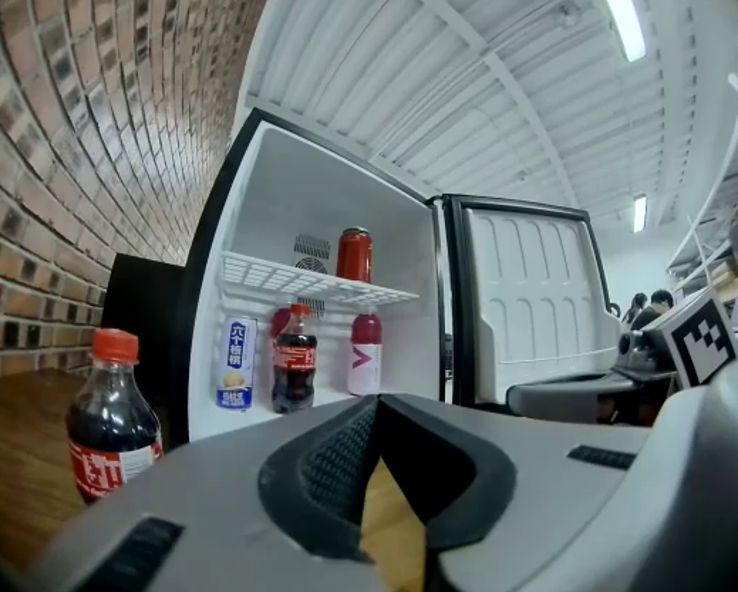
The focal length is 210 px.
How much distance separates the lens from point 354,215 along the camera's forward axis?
1.530ft

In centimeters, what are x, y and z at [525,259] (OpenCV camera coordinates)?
(33.3, -7.4, 39.3)

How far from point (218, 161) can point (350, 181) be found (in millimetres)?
1684

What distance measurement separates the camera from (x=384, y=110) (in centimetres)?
150.8

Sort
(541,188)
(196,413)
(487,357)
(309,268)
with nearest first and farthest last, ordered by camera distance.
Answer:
(196,413), (487,357), (309,268), (541,188)

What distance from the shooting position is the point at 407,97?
4.494 feet

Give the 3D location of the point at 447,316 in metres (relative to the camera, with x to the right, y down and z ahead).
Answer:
(0.153, 0.041, 0.407)

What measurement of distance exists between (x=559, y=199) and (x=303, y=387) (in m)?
3.86

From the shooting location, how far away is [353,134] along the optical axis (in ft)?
5.85

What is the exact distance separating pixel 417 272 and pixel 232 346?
36.8 cm

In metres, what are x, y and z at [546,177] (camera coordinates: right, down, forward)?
(2.249, -1.478, 2.011)

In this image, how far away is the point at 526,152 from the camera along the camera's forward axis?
1746mm

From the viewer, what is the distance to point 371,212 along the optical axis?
45.4 cm

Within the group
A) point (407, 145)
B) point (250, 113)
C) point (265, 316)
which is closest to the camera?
point (250, 113)

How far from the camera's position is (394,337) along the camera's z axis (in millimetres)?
478

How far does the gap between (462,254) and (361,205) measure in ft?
0.76

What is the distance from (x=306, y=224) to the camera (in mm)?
473

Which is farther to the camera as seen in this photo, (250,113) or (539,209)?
(539,209)

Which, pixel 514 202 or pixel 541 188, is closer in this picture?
pixel 514 202

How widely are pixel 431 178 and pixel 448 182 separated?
0.24 metres

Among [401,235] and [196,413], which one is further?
[401,235]

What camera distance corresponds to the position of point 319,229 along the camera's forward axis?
0.49 metres

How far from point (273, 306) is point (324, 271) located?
14.9 cm
